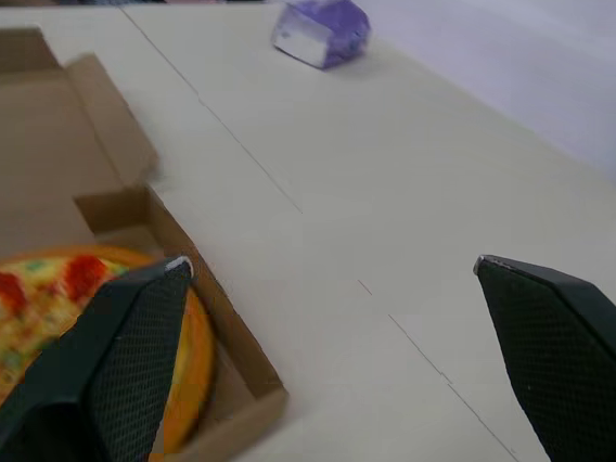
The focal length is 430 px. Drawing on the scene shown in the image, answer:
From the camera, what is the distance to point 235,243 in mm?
325

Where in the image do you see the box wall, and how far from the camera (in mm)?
[227,317], 244 mm

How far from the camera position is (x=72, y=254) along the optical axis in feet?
0.847

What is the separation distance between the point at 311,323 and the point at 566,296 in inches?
8.81

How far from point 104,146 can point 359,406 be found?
0.297 meters

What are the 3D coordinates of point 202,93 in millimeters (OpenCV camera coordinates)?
(-120, -156, 483)

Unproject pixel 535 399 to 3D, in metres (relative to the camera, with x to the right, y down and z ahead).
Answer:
(0.043, 0.032, 0.080)

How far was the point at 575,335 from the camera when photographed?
0.068m

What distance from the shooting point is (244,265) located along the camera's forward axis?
311 millimetres

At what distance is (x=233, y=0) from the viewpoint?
0.909 metres

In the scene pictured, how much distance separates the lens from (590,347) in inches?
2.55

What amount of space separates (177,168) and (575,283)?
35.0cm

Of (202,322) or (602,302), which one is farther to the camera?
(202,322)

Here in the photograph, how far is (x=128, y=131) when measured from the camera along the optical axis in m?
0.370

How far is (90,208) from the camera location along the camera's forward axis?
287mm

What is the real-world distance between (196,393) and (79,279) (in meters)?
0.098

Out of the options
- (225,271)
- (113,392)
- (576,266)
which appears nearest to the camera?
(113,392)

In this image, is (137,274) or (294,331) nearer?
(137,274)
